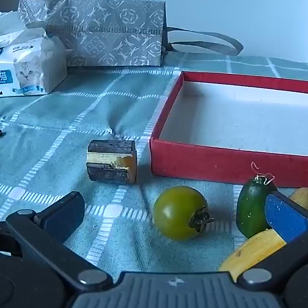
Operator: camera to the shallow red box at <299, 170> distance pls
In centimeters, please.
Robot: 20.0
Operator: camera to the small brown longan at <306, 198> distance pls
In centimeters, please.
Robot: 16.7
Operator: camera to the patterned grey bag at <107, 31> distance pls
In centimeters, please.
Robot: 47.5
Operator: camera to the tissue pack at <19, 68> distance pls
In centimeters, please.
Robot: 35.7
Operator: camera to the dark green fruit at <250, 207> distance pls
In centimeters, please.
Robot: 16.6
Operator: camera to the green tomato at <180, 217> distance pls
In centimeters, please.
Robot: 15.9
